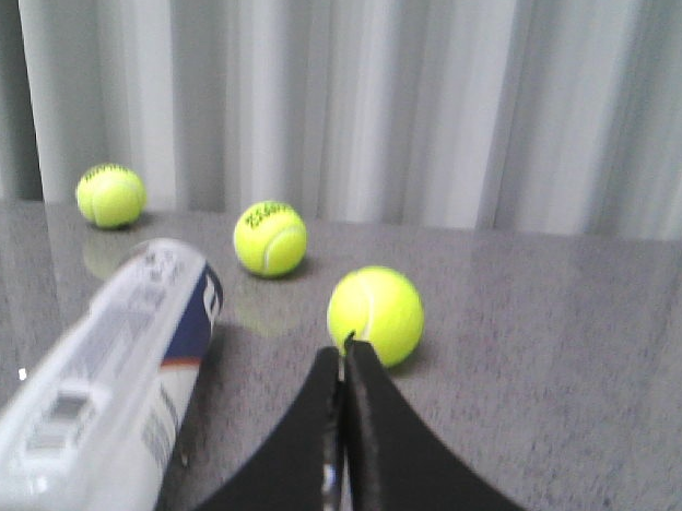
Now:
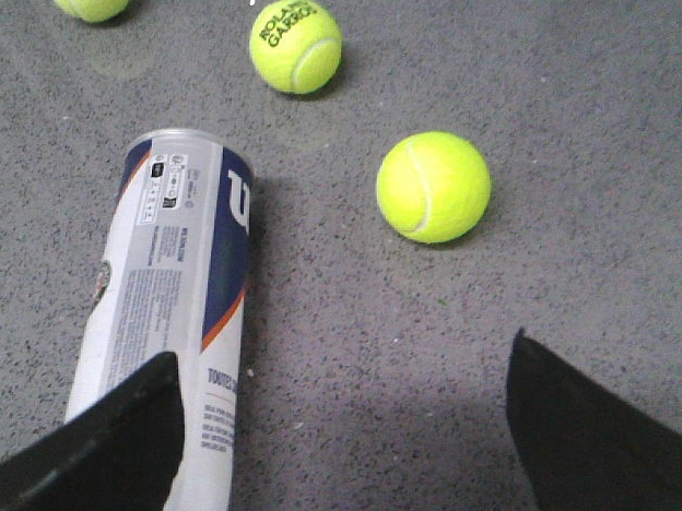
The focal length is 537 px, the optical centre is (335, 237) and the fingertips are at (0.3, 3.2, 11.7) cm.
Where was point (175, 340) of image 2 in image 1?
[138, 354]
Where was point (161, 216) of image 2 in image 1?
[146, 282]
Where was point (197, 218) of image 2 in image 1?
[176, 290]
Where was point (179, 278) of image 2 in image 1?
[152, 320]
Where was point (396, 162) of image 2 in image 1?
[346, 285]
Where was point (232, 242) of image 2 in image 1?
[198, 323]
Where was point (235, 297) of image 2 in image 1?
[193, 359]
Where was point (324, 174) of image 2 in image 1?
[281, 326]
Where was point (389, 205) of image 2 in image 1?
[337, 322]
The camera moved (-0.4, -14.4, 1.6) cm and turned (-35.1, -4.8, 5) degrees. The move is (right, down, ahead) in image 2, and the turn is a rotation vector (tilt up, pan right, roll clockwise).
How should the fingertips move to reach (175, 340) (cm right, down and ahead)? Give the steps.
In image 1: (138, 354)
Lens distortion: small
Corrected for the turn = (138, 354) rotated by (35.1, 4.8, -5) degrees = (177, 29)
Disparity in y = 29 - 340 = -311 px
Pixels from centre = 29 - 237 = -208 px
Depth = (focal length · move down - pixels from centre · move ahead) / disparity = (537 · (-14.4) - (-208) · 1.6) / (-311) = (-7732.8 - (-332.8)) / (-311) = -7400 / (-311) = 23.8 cm
Right of the camera = (x - centre x) · depth / focal length = (175 - 335) · 23.8 / 537 = -7.1 cm
Down from the camera = (y - centre y) · depth / focal length = (340 - 237) · 23.8 / 537 = 4.6 cm
From the fingertips = (right, down, depth) - fingertips = (-7.1, 4.6, 23.8) - (0.3, 3.2, 11.7) = (-7.4, 1.4, 12.1) cm
If I closed now, would that point be between the fingertips? no
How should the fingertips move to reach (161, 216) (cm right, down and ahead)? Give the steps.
In image 1: (146, 282)
Lens distortion: small
Corrected for the turn = (146, 282) rotated by (35.1, 4.8, -5) degrees = (163, -55)
Disparity in y = -55 - 216 = -271 px
Pixels from centre = -55 - 237 = -292 px
Depth = (focal length · move down - pixels from centre · move ahead) / disparity = (537 · (-14.4) - (-292) · 1.6) / (-271) = (-7732.8 - (-467.2)) / (-271) = -7265.6 / (-271) = 26.8 cm
Right of the camera = (x - centre x) · depth / focal length = (161 - 335) · 26.8 / 537 = -8.7 cm
Down from the camera = (y - centre y) · depth / focal length = (216 - 237) · 26.8 / 537 = -1.0 cm
From the fingertips = (right, down, depth) - fingertips = (-8.7, -1.0, 26.8) - (0.3, 3.2, 11.7) = (-9.0, -4.2, 15.1) cm
If I closed now, would that point be between the fingertips? no
